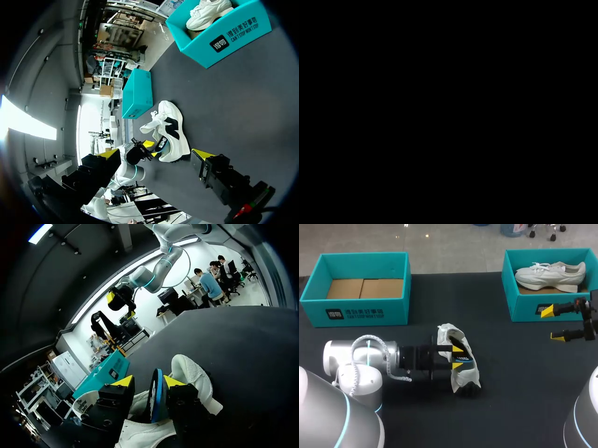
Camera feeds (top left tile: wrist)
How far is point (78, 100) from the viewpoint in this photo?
387.4cm

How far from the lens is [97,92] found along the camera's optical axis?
4.370 m

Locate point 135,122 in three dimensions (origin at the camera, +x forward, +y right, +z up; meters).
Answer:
(0.956, -0.201, -0.074)

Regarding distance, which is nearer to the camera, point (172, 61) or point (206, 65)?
point (206, 65)

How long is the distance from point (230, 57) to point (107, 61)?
144.38 inches

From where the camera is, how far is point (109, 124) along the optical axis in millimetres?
3941

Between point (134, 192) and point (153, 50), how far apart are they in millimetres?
5437

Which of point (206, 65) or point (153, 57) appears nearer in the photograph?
point (206, 65)

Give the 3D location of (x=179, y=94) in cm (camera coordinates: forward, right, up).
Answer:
(44.5, 10.9, 9.6)

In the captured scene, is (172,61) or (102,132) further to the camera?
(102,132)

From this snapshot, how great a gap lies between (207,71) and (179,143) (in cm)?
30.1

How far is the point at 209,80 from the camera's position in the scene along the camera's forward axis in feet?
0.987

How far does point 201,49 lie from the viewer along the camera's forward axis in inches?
8.78

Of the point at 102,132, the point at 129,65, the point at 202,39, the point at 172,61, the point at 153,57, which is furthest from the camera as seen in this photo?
the point at 129,65

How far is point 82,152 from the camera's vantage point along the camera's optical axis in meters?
3.473

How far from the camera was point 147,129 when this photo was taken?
1.271 ft

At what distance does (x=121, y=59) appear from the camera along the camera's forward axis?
9.433 feet

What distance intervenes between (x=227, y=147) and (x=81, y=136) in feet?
17.100

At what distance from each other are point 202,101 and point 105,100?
4.988 meters

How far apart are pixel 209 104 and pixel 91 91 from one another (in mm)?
5445

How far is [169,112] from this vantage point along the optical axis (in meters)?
0.426

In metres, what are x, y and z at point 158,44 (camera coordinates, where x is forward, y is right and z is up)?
(2.287, 0.075, 2.000)

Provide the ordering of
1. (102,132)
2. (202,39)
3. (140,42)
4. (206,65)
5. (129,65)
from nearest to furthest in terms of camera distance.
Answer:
(202,39)
(206,65)
(102,132)
(129,65)
(140,42)
